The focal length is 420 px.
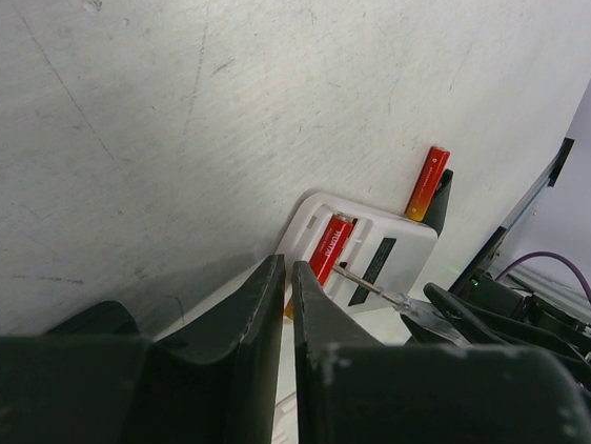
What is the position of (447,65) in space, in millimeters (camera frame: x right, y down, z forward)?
(72, -74, 193)

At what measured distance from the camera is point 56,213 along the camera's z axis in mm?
89

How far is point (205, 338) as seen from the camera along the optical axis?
78mm

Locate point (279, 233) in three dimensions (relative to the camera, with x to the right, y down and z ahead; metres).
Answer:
(-0.006, 0.004, 0.155)

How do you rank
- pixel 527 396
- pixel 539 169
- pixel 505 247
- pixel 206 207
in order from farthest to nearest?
pixel 505 247
pixel 539 169
pixel 206 207
pixel 527 396

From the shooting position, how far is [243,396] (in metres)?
0.08

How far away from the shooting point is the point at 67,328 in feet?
0.33

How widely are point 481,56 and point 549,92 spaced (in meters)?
0.21

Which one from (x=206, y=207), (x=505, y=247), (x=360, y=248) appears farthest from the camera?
(x=505, y=247)

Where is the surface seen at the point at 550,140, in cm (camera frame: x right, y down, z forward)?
(31.1, -9.9, 49.5)

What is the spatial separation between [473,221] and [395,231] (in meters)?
0.23

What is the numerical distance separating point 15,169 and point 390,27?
125 mm

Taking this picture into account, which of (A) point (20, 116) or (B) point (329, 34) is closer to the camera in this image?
(A) point (20, 116)

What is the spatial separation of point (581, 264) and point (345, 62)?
2.538ft

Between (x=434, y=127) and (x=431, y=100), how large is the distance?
22mm

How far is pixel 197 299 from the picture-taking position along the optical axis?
138 millimetres

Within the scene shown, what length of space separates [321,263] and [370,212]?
0.04 metres

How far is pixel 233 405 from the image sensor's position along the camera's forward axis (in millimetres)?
66

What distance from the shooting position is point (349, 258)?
178 millimetres

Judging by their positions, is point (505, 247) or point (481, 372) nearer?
point (481, 372)

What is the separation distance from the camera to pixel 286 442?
0.929 ft

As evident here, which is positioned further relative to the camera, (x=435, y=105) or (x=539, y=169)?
(x=539, y=169)

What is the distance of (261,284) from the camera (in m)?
0.11
